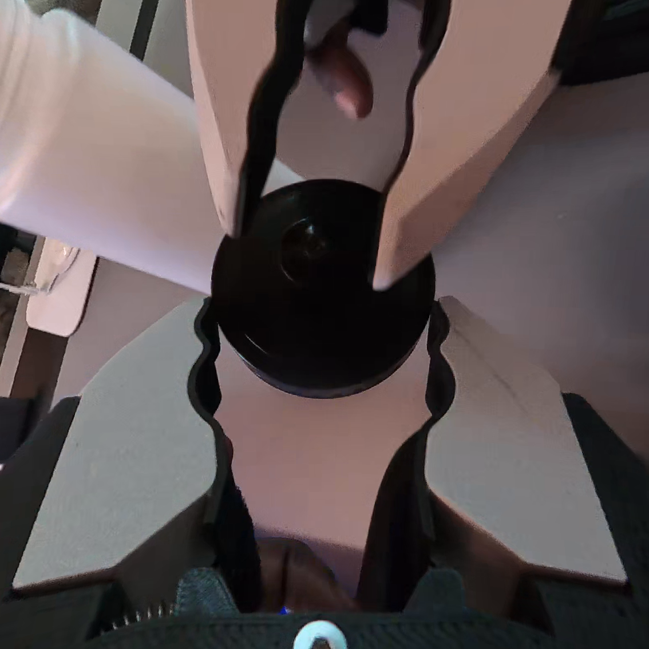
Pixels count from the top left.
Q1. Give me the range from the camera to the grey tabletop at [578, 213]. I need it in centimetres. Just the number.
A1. 21.4

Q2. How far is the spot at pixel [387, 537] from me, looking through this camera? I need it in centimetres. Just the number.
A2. 21.9

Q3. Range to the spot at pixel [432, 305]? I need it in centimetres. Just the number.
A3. 12.4

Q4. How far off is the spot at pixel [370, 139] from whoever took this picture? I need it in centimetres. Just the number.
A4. 30.4

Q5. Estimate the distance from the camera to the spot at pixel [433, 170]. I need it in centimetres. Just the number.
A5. 9.6

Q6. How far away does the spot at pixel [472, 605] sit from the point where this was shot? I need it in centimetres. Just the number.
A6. 6.8

